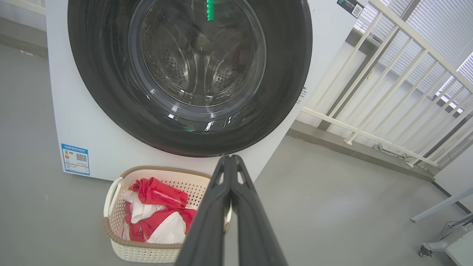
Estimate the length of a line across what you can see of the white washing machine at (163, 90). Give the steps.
Actual span: about 63.2 cm
Edges: (52, 90), (313, 90)
Span in pixels = 313 - 52 = 261 px
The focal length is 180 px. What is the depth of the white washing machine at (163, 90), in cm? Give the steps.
Distance = focal length * actual span / span in pixels = 180 * 63.2 / 261 = 43.6 cm
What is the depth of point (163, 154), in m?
0.534
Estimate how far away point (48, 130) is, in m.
0.649
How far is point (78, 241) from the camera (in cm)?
43.9
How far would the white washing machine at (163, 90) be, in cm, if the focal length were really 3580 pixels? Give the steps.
Distance = focal length * actual span / span in pixels = 3580 * 63.2 / 261 = 866.9 cm
